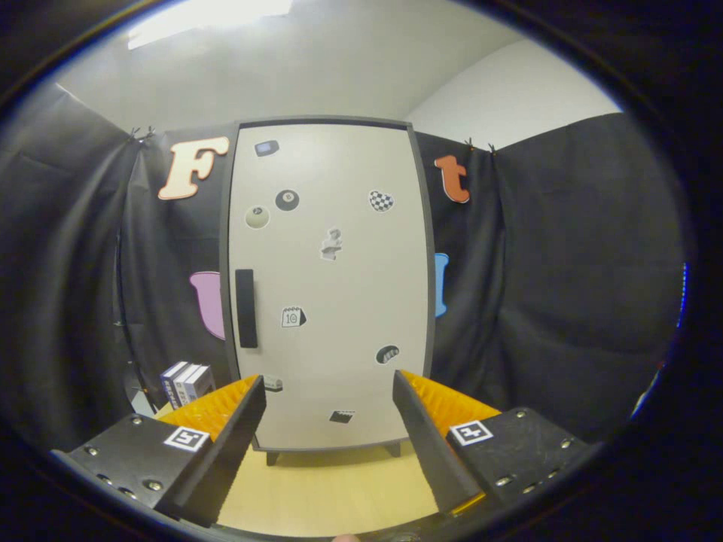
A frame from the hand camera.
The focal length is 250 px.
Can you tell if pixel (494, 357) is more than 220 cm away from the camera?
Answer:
no
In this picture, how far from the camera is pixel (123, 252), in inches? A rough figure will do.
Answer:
24
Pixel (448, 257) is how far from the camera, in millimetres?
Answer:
888
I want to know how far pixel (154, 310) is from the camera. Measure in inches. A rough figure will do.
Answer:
26
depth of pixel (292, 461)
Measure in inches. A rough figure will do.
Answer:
17
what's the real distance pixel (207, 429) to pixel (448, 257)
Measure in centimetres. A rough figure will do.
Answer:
92
